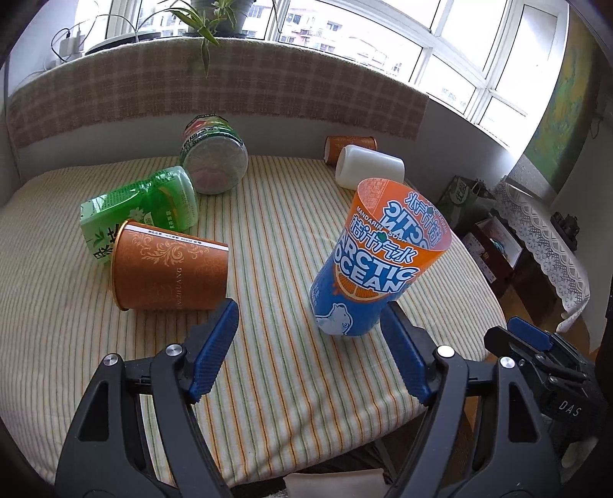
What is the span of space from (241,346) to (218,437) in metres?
0.078

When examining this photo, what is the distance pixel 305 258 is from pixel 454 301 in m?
0.209

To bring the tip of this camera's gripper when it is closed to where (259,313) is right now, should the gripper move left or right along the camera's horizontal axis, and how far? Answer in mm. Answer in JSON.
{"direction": "left", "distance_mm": 41}

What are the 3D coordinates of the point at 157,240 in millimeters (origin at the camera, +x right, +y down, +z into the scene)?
(-104, -3, 141)

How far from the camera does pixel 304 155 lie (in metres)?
0.454

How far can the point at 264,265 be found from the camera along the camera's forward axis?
0.231 meters

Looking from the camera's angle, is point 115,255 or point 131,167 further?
point 131,167

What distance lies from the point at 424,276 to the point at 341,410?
0.202 metres

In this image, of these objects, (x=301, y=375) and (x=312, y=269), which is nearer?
(x=301, y=375)

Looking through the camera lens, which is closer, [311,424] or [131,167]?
[311,424]

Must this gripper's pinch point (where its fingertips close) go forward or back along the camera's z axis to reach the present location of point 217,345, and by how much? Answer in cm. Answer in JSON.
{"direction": "back", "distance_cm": 4.7}

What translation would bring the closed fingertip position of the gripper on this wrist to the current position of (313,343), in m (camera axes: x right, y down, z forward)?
(0.006, 0.049, 0.058)

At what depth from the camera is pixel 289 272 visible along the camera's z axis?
0.765 feet

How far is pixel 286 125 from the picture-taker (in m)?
0.395

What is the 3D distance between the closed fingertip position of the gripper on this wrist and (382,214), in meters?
0.081

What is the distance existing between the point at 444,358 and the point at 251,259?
7.77 inches

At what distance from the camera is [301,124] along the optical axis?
1.327 ft

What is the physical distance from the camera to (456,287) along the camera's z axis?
286mm

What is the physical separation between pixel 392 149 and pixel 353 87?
199 millimetres

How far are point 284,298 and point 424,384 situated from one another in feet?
0.530

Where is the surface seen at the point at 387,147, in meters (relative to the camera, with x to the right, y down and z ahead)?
(0.189, -0.229, 0.503)

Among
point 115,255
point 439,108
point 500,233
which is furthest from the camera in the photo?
point 500,233

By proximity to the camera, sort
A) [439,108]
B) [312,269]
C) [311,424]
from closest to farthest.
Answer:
[311,424]
[312,269]
[439,108]

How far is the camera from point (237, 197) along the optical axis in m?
0.290

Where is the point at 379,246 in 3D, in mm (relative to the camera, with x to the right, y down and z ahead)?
(37, 1, 119)

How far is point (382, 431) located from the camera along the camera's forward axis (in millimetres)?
144

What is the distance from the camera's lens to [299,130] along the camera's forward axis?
1.349 feet
